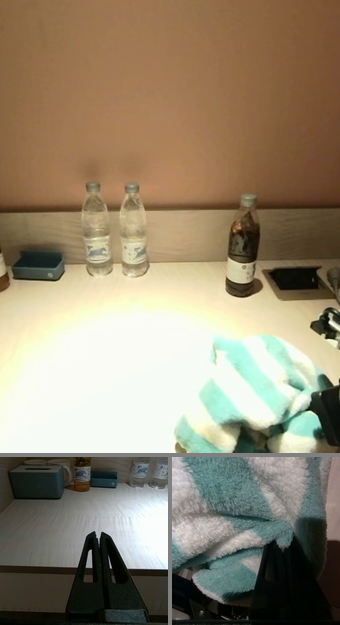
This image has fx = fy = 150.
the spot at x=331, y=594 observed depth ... 169 mm
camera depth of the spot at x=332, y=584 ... 167 mm
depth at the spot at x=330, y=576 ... 167 mm
